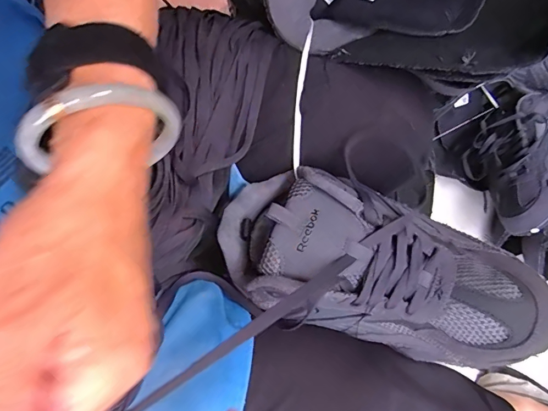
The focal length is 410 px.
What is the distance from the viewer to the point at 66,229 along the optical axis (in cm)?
14.6

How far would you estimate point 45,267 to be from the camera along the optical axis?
142mm

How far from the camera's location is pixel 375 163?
12.70 inches

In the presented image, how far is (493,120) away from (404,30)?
1.190 feet

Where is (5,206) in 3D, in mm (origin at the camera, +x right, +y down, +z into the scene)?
(-158, 1, 251)

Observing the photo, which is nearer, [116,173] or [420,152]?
[116,173]

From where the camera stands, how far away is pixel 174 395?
0.30 m

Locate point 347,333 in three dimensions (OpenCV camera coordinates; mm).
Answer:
(60, 104, 331)

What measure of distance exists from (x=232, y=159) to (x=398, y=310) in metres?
0.18

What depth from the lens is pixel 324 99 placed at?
33.4 centimetres

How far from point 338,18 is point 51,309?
0.37m

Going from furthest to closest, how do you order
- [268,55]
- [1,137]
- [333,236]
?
1. [268,55]
2. [333,236]
3. [1,137]

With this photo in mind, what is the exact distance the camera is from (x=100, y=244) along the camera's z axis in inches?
5.87

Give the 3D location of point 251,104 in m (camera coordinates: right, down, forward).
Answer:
(-0.018, -0.084, 0.346)

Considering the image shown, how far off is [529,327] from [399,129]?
165 millimetres

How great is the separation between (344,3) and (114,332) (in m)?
0.38

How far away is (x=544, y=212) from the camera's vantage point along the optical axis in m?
0.55

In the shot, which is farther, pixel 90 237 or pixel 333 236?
pixel 333 236

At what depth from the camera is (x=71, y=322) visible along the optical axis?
0.14 metres

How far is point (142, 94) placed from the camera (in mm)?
179

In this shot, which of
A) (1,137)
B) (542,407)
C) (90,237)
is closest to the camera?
(90,237)

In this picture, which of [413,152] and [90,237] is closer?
[90,237]

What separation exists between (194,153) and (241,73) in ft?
0.25
